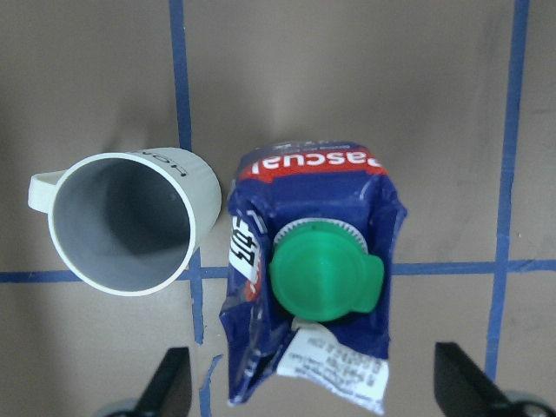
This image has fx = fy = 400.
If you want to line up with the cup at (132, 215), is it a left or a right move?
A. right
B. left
B.
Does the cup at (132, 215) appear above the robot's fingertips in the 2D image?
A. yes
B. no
A.
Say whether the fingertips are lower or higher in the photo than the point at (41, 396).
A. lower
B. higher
B.
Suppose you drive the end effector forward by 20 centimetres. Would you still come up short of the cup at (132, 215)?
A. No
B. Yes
A.
